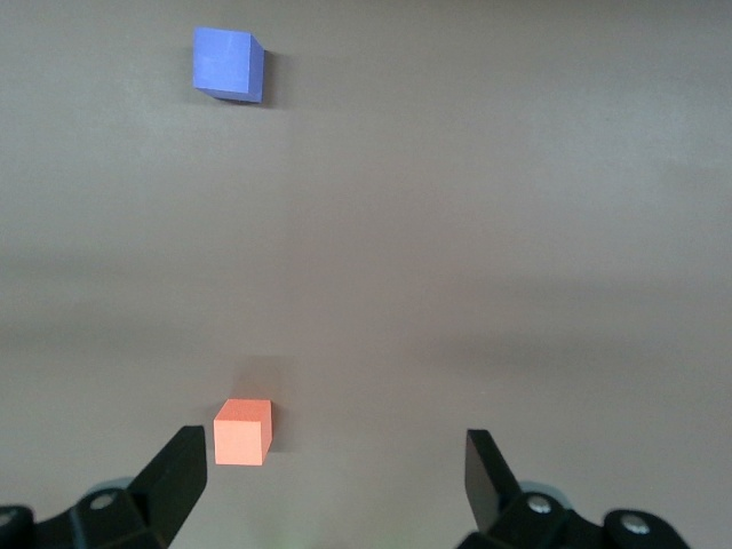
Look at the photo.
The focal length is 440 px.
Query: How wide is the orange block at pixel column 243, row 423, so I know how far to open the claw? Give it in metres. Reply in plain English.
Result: The orange block at pixel column 243, row 423 has a width of 0.075 metres.
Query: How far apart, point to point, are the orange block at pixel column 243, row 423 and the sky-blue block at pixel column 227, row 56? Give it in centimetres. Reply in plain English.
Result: In the real scene, the orange block at pixel column 243, row 423 and the sky-blue block at pixel column 227, row 56 are separated by 43.0 centimetres, point to point.
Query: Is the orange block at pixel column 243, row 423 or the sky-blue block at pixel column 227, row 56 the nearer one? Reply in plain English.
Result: The orange block at pixel column 243, row 423 and the sky-blue block at pixel column 227, row 56 differ in depth, and the closer of them is the sky-blue block.
